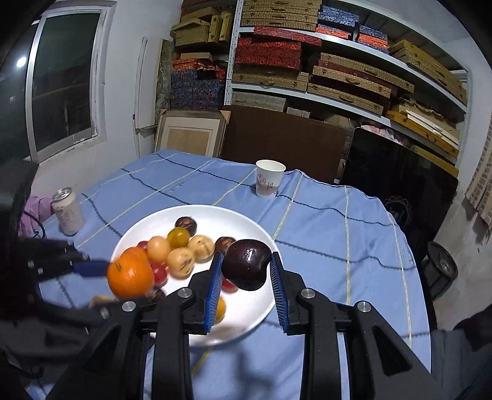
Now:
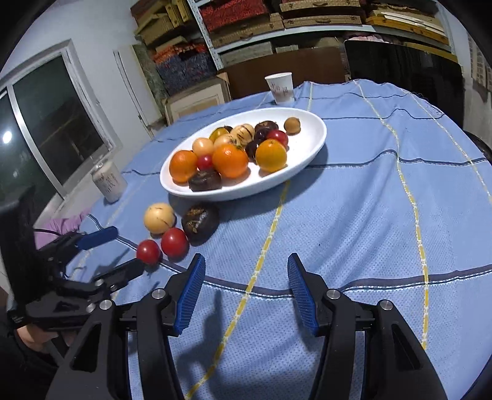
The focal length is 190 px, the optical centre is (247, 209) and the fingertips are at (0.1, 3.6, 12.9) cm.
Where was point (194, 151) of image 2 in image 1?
[148, 252]
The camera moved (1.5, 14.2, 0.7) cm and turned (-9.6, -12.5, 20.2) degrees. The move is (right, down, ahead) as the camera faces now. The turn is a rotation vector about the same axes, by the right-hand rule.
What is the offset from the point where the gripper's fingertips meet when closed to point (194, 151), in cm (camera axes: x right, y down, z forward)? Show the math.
In image 1: (148, 252)
Lens distortion: too large to triangulate
Depth ≈ 27.1 cm
Right of the camera ≈ -8.0 cm
Down from the camera ≈ -8.9 cm
Offset = (right, down, depth) - fingertips = (-8.0, -8.9, 27.1) - (0.1, 3.6, 12.9) = (-8.1, -12.5, 14.2) cm
If I closed now, would that point be between the fingertips? no
